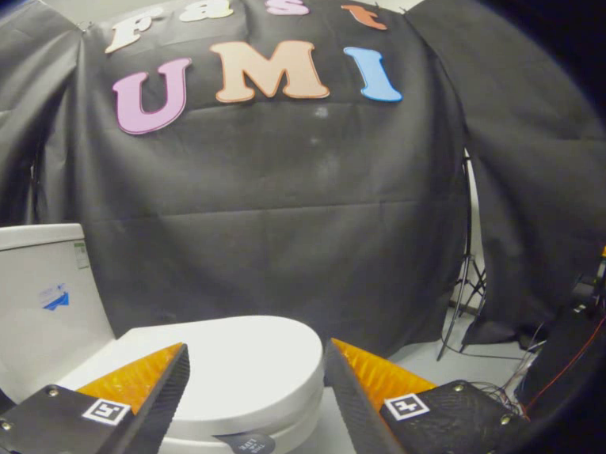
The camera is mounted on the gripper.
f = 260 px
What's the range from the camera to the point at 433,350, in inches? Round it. 36
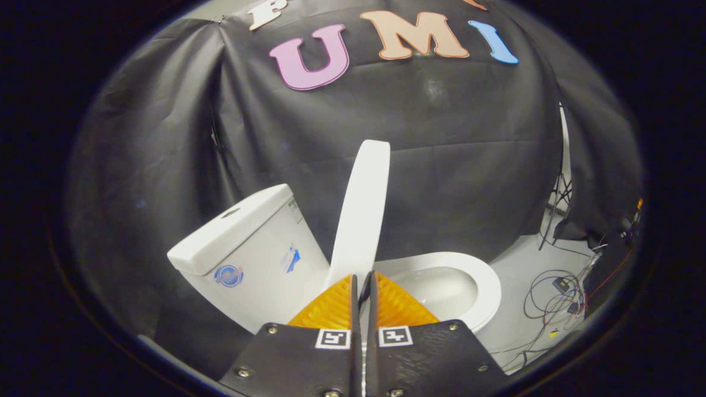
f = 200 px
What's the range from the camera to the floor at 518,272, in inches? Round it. 25
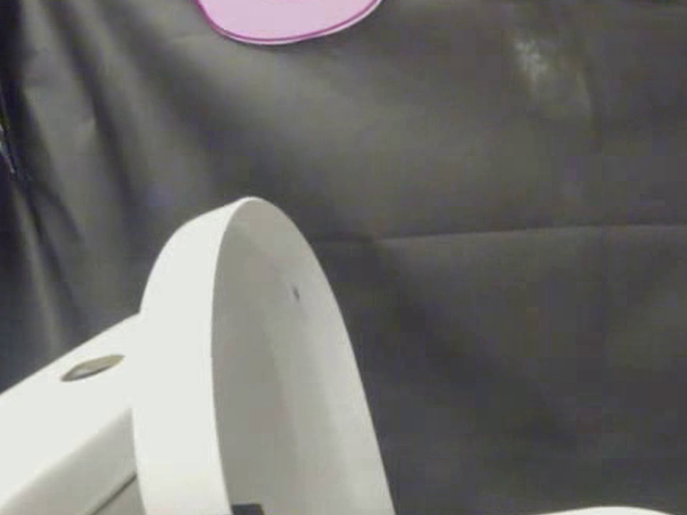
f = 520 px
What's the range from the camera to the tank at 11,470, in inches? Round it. 6
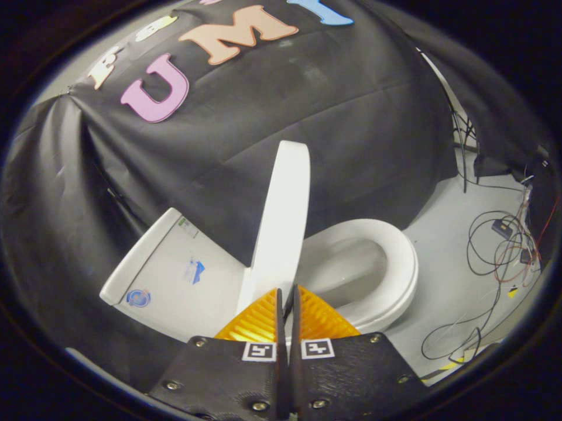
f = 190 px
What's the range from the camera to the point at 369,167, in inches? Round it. 25
